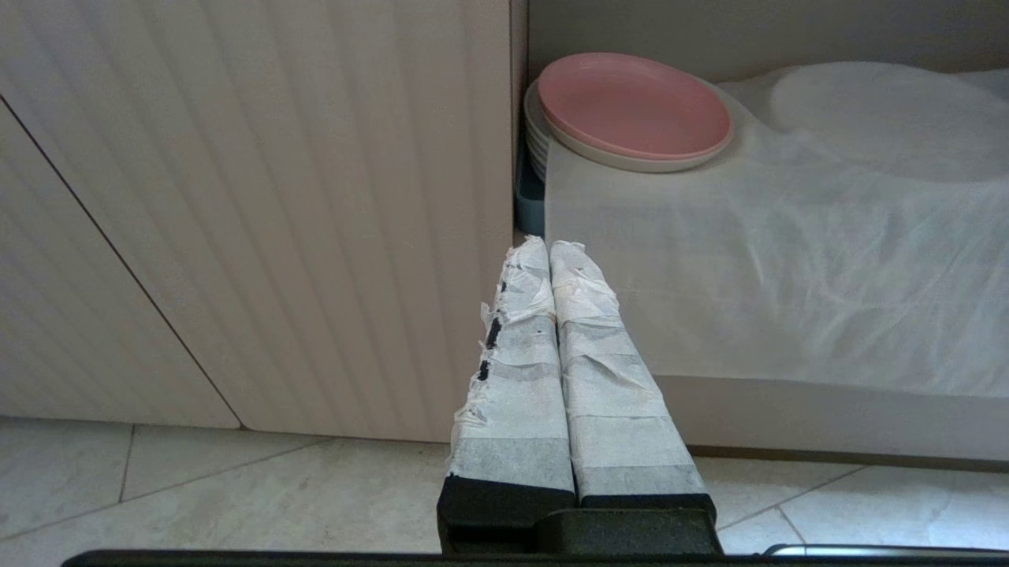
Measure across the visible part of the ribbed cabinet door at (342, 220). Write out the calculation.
Actual size: about 37.8 cm
Edges: (95, 220), (511, 220)
Apparent size = 511 - 95 = 416 px
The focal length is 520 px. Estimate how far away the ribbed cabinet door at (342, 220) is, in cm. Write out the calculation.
Distance = focal length * actual size / apparent size = 520 * 37.8 / 416 = 47.2 cm
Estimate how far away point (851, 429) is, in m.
0.660
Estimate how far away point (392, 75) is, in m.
0.360
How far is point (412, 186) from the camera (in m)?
0.423
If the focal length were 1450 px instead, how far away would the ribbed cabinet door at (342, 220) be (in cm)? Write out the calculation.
Distance = focal length * actual size / apparent size = 1450 * 37.8 / 416 = 131.8 cm
